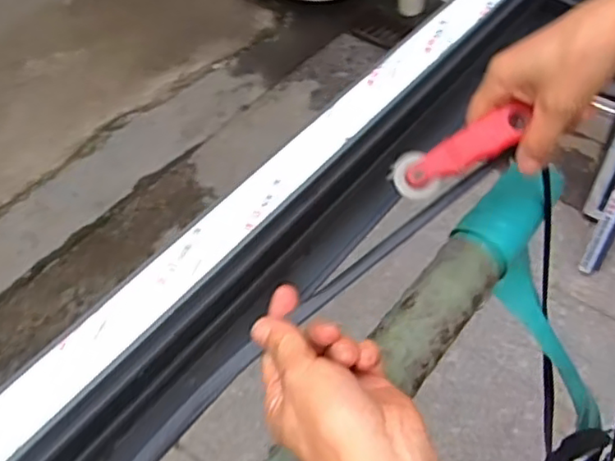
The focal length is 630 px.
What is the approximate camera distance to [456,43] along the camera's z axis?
489 mm

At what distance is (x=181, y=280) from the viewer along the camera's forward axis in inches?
15.13

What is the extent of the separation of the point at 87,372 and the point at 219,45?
2.09 m

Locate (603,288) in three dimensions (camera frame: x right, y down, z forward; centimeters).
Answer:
(81.0, 15.6, 161.6)

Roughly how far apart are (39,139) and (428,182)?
1.92 meters

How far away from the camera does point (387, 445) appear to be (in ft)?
1.04

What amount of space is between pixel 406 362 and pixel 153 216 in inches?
62.02

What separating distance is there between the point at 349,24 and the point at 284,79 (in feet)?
1.27

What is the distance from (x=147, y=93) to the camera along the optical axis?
2.20 meters

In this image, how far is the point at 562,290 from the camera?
1628 millimetres

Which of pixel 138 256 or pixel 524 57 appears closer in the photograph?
pixel 524 57

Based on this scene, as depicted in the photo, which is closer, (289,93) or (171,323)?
(171,323)

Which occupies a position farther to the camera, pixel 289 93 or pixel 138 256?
pixel 289 93

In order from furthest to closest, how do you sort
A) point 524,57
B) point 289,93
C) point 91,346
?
1. point 289,93
2. point 524,57
3. point 91,346

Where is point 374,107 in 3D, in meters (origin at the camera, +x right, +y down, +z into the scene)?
(0.052, -0.091, 0.457)

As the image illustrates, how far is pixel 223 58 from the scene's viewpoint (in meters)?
2.29

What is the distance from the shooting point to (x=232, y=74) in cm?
225.8

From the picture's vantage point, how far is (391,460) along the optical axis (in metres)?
0.31

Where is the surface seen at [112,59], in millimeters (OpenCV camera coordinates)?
(-632, -578, 2221)

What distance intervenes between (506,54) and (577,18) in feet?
0.17

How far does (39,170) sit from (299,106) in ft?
2.69

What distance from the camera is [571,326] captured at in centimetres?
157.1

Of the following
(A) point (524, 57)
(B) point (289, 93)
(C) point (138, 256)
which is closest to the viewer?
(A) point (524, 57)
